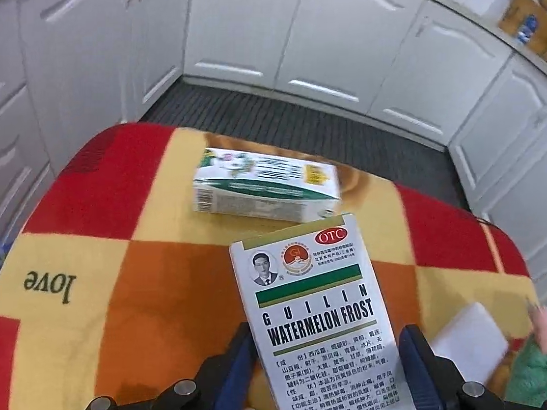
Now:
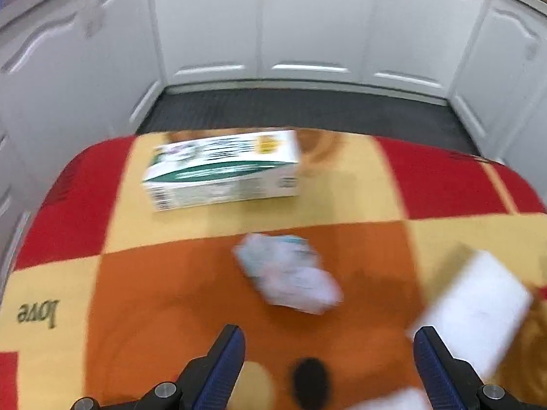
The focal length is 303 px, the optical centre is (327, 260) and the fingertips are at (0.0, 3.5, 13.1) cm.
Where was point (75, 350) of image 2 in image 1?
[89, 332]
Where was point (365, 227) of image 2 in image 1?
[381, 265]
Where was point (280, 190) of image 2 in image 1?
[316, 218]
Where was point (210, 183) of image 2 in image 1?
[259, 199]
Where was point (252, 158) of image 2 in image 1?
[301, 185]
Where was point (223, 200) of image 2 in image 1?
[263, 216]
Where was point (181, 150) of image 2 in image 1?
[233, 159]
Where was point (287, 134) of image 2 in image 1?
[331, 170]
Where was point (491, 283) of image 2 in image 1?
[478, 329]
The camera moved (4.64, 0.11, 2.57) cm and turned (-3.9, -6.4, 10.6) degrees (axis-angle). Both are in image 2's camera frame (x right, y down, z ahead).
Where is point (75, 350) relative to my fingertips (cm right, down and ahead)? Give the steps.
Match in image 1: (89, 332)
Lens distortion: too large to triangulate
Depth: about 15.4 cm
Right of the camera: about -18.1 cm
Down from the camera: about 6.5 cm
Offset = (right, down, depth) - fingertips = (-18.1, 6.5, 15.4) - (0.0, 3.5, 13.1) = (-18.1, 3.0, 2.3) cm
If I closed now, would that point be between the fingertips? no
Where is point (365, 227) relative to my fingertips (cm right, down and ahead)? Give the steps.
Match in image 1: (381, 265)
Lens distortion: small
Corrected for the turn = (381, 265) rotated by (3.9, 6.4, -10.6) degrees = (415, 231)
Shift in x = 415 - 365 = 50 px
Pixels from centre = 415 - 327 = 88 px
Depth = (focal length * move right - pixels from centre * move ahead) / shift = (303 * 4.64 - 88 * 2.57) / 50 = (1405.92 - 226.16) / 50 = 1179.76 / 50 = 23.6 cm
Right of the camera = (x - centre x) * depth / focal length = (365 - 327) * 23.6 / 303 = 3.0 cm
Down from the camera = (y - centre y) * depth / focal length = (227 - 260) * 23.6 / 303 = -2.6 cm
Offset = (right, down, depth) - fingertips = (3.0, -2.6, 23.6) - (0.0, 3.5, 13.1) = (3.0, -6.1, 10.5) cm
If I closed now, would that point be between the fingertips? no
